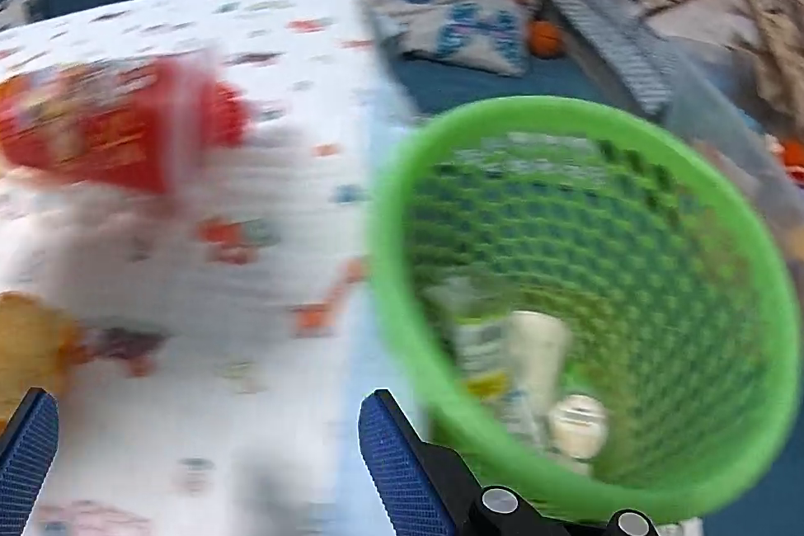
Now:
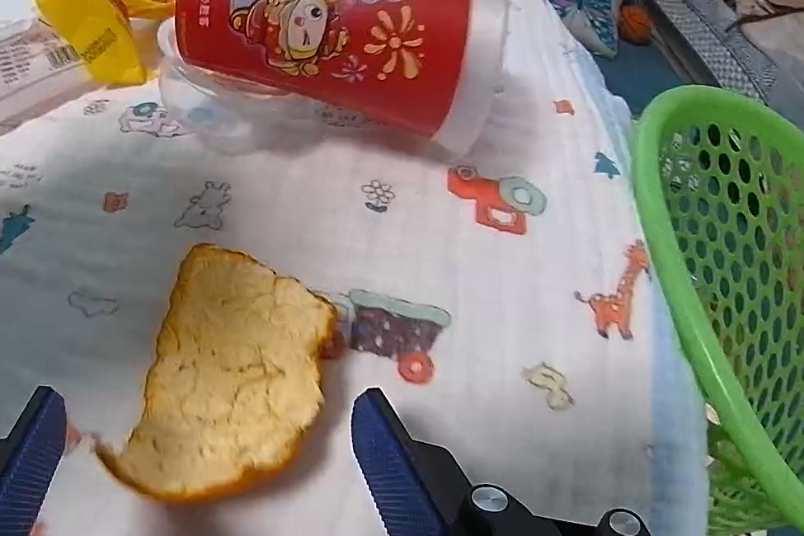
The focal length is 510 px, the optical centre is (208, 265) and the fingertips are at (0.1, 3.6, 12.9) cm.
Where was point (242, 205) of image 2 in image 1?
[53, 263]
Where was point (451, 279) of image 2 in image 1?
[183, 303]
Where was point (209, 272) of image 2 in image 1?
[9, 310]
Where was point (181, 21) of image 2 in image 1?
[1, 140]
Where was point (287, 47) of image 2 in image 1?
[55, 153]
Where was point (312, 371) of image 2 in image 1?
[60, 371]
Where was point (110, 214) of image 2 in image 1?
out of view
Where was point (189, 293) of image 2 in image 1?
out of view
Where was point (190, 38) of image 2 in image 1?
[3, 153]
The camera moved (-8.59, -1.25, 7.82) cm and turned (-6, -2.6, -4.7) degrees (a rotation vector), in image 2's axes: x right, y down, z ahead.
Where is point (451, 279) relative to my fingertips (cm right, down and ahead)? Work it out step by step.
Match in image 1: (183, 303)
Lens distortion: too large to triangulate
Depth ≈ 16.0 cm
Right of the camera ≈ 8.3 cm
Down from the camera ≈ 0.5 cm
From the fingertips = (right, down, depth) - fingertips = (8.3, 0.5, 16.0) - (0.1, 3.6, 12.9) = (8.2, -3.1, 3.1) cm
Between the fingers? no
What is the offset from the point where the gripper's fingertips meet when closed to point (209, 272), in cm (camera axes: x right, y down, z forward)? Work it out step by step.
Match in image 1: (9, 310)
Lens distortion: too large to triangulate
Depth ≈ 15.8 cm
Right of the camera = (x - centre x) * depth / focal length = (209 - 208) * 15.8 / 510 = 0.0 cm
Down from the camera = (y - centre y) * depth / focal length = (272 - 265) * 15.8 / 510 = 0.2 cm
From the fingertips = (right, down, depth) - fingertips = (0.0, 0.2, 15.8) - (0.1, 3.6, 12.9) = (-0.1, -3.4, 2.9) cm
Between the fingers? no
